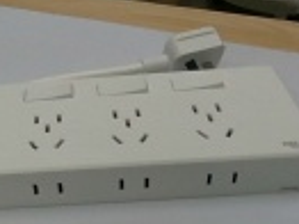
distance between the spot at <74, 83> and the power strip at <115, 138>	0.061 meters
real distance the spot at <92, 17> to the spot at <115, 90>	0.218 meters
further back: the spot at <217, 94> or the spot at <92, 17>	The spot at <92, 17>
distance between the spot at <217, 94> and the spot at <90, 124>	0.076 meters
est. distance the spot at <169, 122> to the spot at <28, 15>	0.234 meters
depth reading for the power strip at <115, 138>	0.260 meters
